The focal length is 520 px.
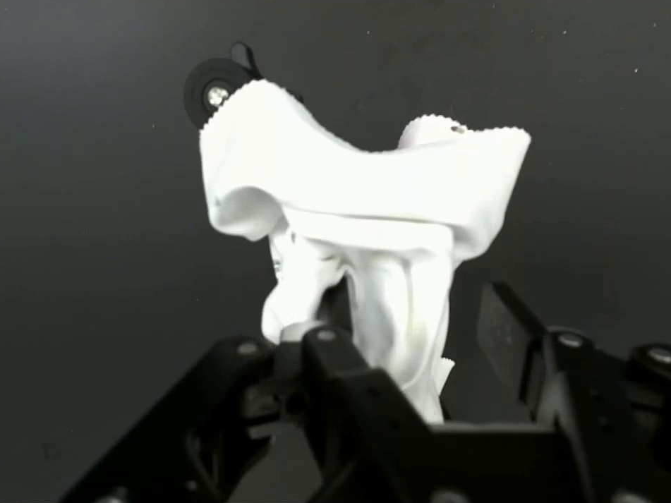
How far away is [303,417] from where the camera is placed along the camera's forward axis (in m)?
0.121

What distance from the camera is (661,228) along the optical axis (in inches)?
15.41

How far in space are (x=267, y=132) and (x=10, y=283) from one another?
417 mm

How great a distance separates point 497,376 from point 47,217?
1.316 ft

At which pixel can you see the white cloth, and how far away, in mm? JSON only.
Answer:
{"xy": [385, 181], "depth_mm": 146}

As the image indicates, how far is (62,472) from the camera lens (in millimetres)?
488

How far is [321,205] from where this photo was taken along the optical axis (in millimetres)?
145

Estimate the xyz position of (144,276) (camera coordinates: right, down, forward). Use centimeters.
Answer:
(-16.4, 2.2, 44.1)

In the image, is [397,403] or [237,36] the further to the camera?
[237,36]

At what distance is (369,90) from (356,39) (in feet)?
0.124

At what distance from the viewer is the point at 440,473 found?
74 mm

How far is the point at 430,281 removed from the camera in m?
0.154

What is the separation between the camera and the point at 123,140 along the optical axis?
1.376 feet

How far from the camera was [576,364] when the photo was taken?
114mm

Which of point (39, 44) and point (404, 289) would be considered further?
point (39, 44)

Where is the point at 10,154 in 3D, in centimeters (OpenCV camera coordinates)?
(-27.4, -8.2, 43.2)

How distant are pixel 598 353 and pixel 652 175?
1.052 ft

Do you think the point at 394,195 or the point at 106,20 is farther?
the point at 106,20
